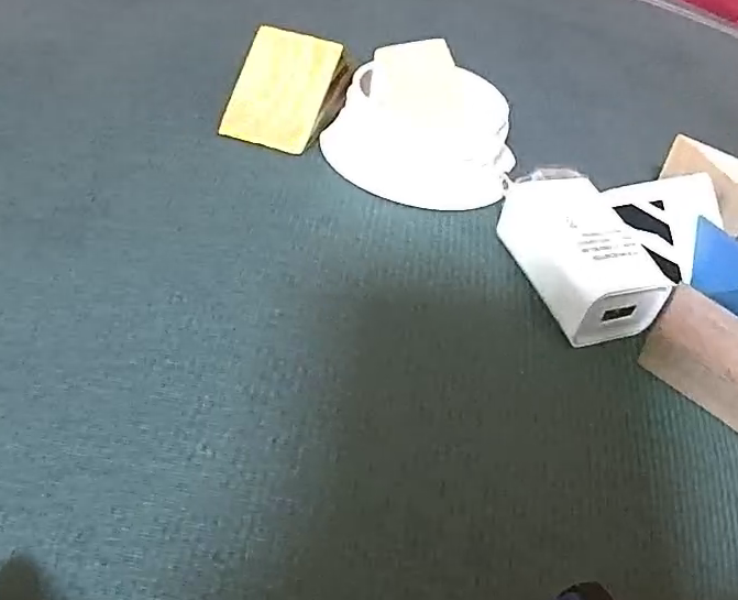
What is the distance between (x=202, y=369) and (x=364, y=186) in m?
0.083

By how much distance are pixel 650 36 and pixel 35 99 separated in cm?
35.1

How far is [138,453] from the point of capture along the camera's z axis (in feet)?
0.423

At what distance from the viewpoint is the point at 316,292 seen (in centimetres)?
17.0

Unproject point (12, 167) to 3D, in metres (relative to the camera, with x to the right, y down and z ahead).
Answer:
(-0.111, -0.045, 0.192)

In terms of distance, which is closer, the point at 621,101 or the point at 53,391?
the point at 53,391

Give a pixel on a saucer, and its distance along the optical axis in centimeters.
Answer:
(405, 184), 20.1 centimeters

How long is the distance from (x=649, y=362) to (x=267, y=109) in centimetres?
13.8

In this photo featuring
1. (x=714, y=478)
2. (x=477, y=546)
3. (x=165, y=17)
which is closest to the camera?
(x=477, y=546)

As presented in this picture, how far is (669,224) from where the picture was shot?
182 millimetres

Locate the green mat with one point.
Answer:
(52, 334)

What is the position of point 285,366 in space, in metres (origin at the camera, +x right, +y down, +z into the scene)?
(-0.019, 0.015, 0.151)

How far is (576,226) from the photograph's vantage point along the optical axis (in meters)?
0.174

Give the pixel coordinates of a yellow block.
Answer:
(279, 90)

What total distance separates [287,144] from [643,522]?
0.493 feet

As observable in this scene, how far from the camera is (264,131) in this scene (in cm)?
21.2

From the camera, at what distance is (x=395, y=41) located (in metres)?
0.295

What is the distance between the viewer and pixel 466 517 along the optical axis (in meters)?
0.131

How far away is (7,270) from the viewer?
0.525 ft

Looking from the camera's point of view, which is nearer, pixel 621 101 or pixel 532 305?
pixel 532 305
